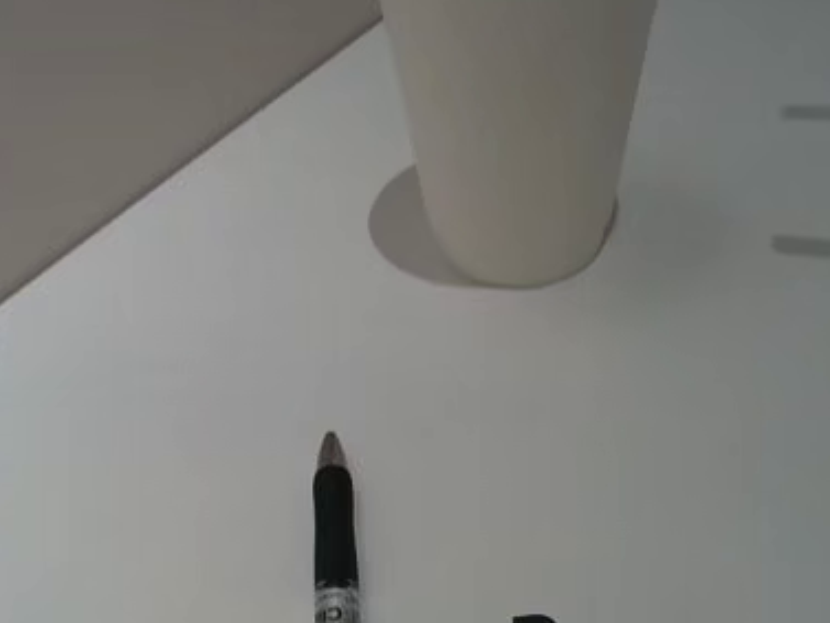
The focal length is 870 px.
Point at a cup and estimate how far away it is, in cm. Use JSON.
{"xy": [520, 78], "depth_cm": 24.0}
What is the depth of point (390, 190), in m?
0.359
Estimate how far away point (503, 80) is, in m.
0.242
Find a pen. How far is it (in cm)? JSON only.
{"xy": [337, 571], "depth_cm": 21.5}
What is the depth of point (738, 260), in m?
0.300
